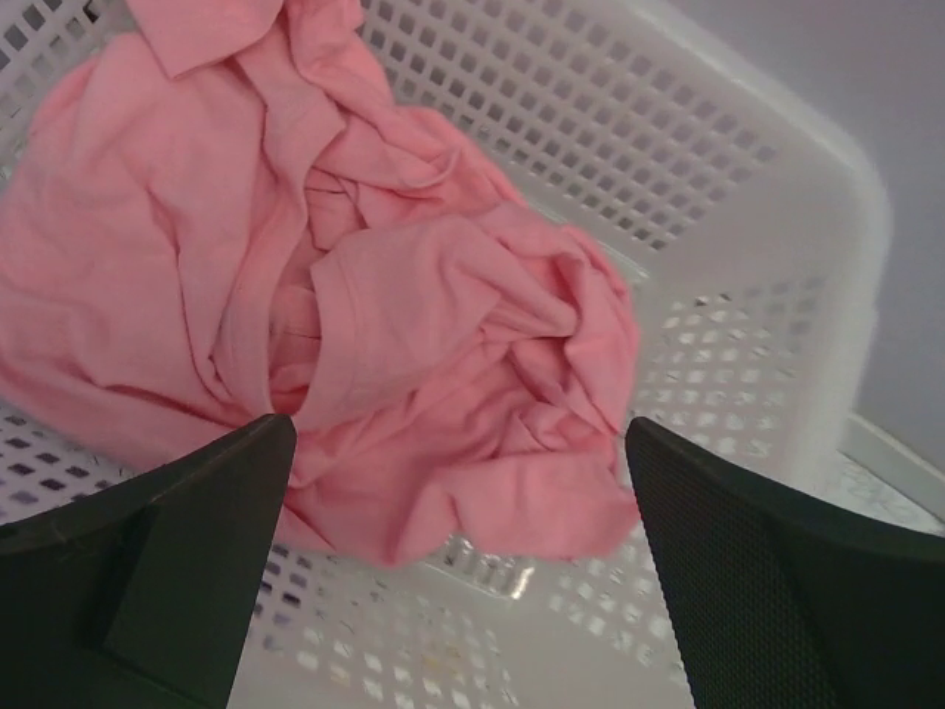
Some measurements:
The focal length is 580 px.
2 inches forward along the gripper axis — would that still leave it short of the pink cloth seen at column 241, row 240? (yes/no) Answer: Yes.
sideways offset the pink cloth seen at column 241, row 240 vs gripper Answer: Left: 0.090 metres.
